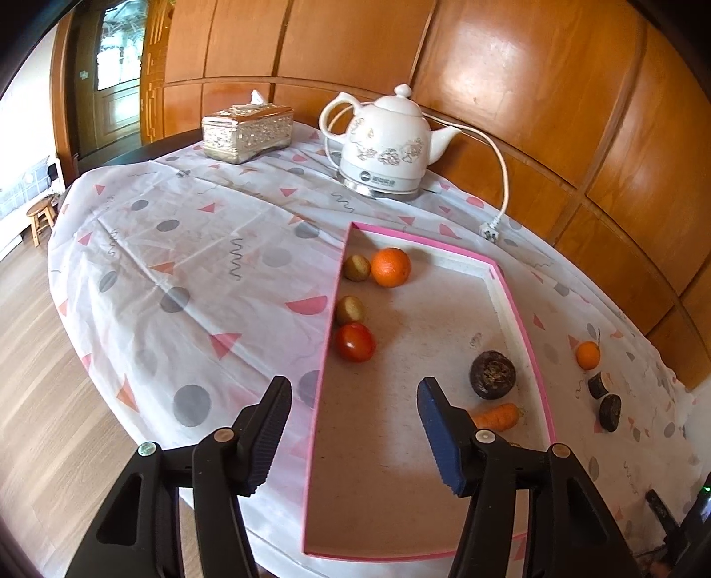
Is it the case that the pink-rimmed tray at <437, 326> lies farther from the camera than the tomato at <354, 341>? (yes/no) -> yes
Is it the case that the dark round fruit at <493, 375> lies farther from the camera than the white electric kettle at <385, 142>? (yes/no) -> no
Is it the case that the carrot at <497, 416> lies farther from the camera than the silver tissue box at <248, 131>? (yes/no) -> no
Is it the case that the spot at pixel <301, 105> lies farther from the camera than the spot at pixel <161, 325>? (yes/no) -> yes
Is it the case that the spot at pixel <396, 463> lies farther from the camera than the spot at pixel <213, 324>? (yes/no) -> no
Is it the case that the spot at pixel <524, 209> lies farther from the camera than the spot at pixel <521, 439>? (yes/no) -> yes
